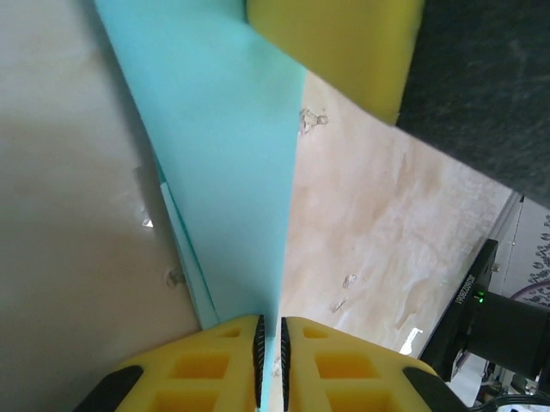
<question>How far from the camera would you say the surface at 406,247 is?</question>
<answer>The surface at 406,247 has a depth from the camera of 17.8 cm.</answer>
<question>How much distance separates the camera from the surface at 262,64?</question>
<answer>The z-distance from the camera to the surface at 262,64 is 7.5 cm.</answer>
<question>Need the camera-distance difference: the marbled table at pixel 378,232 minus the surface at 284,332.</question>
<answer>The difference in camera distance, the marbled table at pixel 378,232 minus the surface at 284,332, is 6.3 cm.</answer>
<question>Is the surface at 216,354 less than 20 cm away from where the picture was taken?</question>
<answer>Yes.</answer>
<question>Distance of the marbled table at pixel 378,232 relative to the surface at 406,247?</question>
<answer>The direct distance between the surface at 406,247 and the marbled table at pixel 378,232 works out to 4.1 cm.</answer>
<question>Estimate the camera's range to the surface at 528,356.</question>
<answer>Relative to the camera, the surface at 528,356 sits at a depth of 27.7 cm.</answer>
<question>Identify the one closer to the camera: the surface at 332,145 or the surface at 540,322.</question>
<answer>In this photo, of the surface at 332,145 and the surface at 540,322, the one closer to the camera is the surface at 332,145.</answer>
